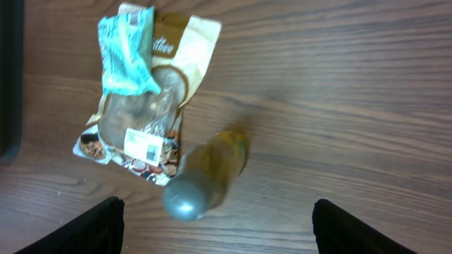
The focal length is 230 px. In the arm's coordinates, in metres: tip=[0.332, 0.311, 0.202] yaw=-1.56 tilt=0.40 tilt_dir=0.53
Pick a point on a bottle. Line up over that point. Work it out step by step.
Bottle: pixel (195, 190)
Spot straight below the gripper: (258, 140)
Gap right in the image ≈ -0.028 m
Gap up in the image ≈ -0.011 m
Image right, in the arm's axes = (cos(yaw), sin(yaw)) = (cos(-1.56), sin(-1.56)) = (0.011, -1.000)
Image up, in the arm's axes = (-sin(yaw), cos(yaw)) = (1.000, 0.011)
Move = gap right × image right + gap up × image up = -0.028 × (0.011, -1.000) + (-0.011) × (1.000, 0.011) = (-0.011, 0.028) m
New position = tip + move = (0.332, 0.311) + (-0.011, 0.028) = (0.321, 0.339) m
Distance to move = √((-0.011)² + 0.028²) = 0.030 m
Already lined up (within 0.02 m)? 0.030 ≥ 0.02, so no
